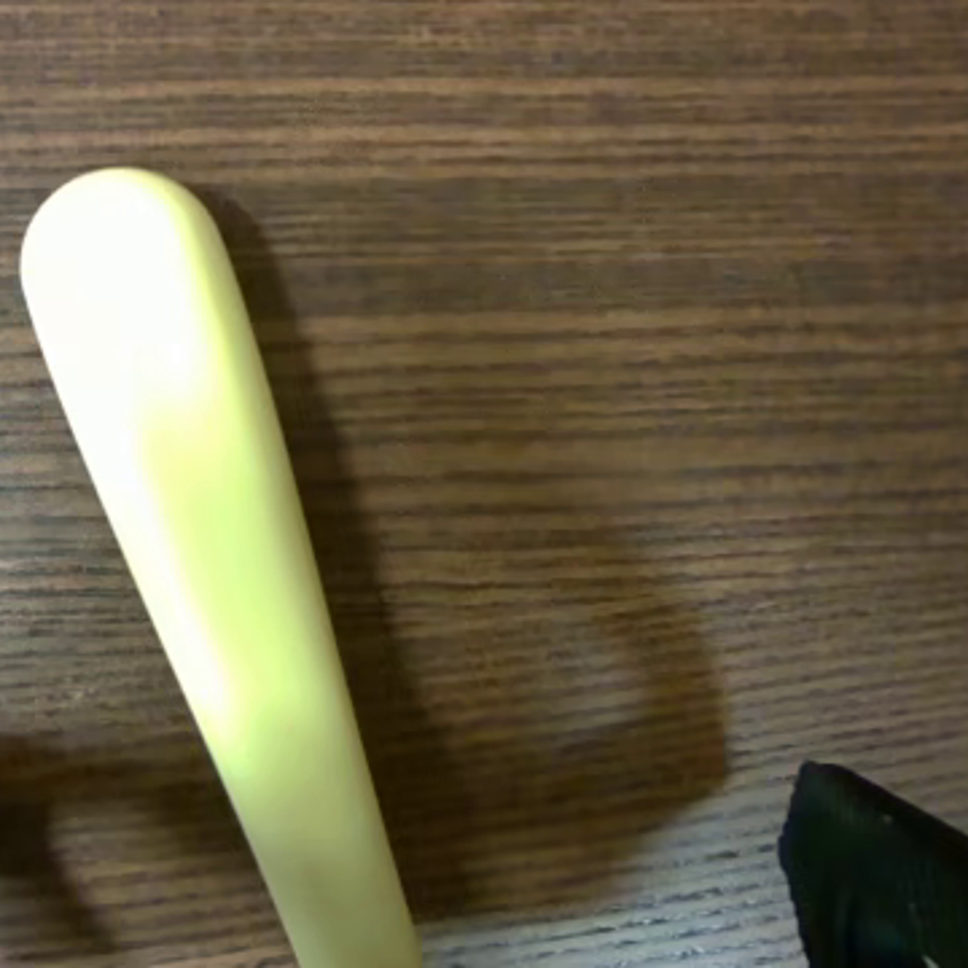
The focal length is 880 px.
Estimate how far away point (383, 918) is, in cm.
9.5
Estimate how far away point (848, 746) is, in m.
0.110
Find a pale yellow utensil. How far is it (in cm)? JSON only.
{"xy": [138, 310], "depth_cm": 9.1}
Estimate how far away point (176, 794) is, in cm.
10.2
